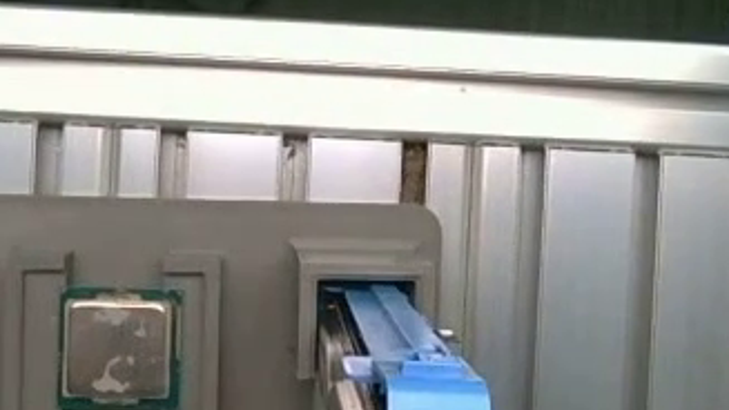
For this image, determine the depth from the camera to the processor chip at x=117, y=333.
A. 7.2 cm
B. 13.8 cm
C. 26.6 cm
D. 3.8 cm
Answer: C. 26.6 cm
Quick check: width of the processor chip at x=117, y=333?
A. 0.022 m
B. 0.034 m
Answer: B. 0.034 m
